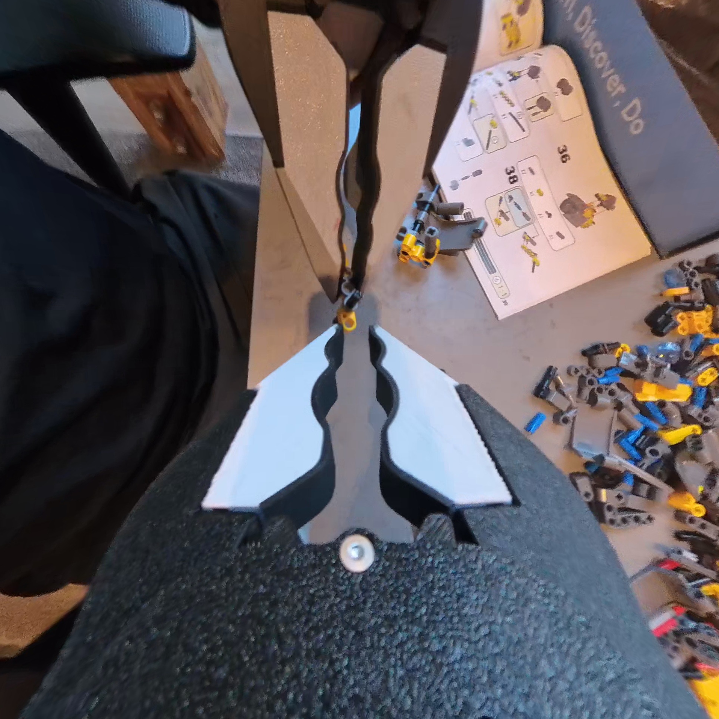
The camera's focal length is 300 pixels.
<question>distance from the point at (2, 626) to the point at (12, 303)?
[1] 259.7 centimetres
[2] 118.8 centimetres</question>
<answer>[2] 118.8 centimetres</answer>
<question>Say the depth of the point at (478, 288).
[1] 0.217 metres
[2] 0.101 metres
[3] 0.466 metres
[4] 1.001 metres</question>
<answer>[1] 0.217 metres</answer>
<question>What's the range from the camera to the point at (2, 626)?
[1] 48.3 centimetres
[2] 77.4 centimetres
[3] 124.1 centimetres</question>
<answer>[2] 77.4 centimetres</answer>
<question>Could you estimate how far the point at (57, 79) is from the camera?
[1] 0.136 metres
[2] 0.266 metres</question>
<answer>[2] 0.266 metres</answer>
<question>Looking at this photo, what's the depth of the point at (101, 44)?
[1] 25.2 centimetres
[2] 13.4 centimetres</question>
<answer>[1] 25.2 centimetres</answer>
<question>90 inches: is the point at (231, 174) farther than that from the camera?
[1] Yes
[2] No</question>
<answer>[2] No</answer>
